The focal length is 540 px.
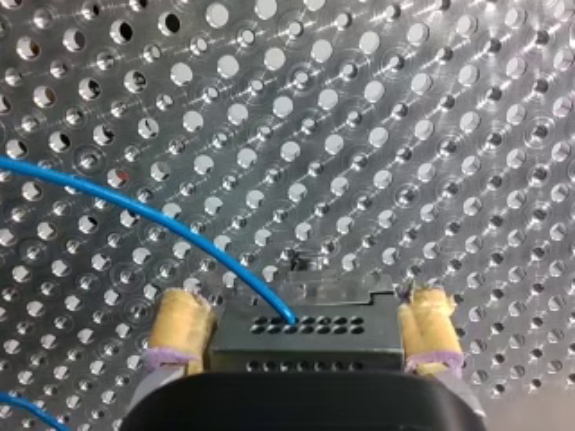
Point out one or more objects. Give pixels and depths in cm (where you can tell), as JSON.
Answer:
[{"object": "connector", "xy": [304, 334], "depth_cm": 9.9}, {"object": "blue cable", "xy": [96, 191]}]

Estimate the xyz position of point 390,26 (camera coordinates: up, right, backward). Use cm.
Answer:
(7.6, 4.1, -21.9)

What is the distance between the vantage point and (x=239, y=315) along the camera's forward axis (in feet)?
0.354

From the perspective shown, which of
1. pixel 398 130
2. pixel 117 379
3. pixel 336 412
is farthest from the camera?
pixel 117 379

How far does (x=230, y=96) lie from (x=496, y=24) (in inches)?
4.41

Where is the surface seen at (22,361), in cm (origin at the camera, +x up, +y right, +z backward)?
(-7.6, -13.6, -28.0)

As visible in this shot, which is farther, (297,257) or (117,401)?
(117,401)

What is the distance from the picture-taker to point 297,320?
0.340 feet

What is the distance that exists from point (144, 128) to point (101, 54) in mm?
33

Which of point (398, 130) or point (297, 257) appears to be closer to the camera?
point (398, 130)

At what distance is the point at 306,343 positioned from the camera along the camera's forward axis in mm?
96

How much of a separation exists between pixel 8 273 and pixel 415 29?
0.216m

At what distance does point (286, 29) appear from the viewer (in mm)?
220

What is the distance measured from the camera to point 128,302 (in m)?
0.266

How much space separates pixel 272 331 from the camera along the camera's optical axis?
102mm

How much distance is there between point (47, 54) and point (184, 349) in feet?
0.572

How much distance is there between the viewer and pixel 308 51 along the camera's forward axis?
223 millimetres

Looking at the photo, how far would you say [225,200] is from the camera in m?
0.246
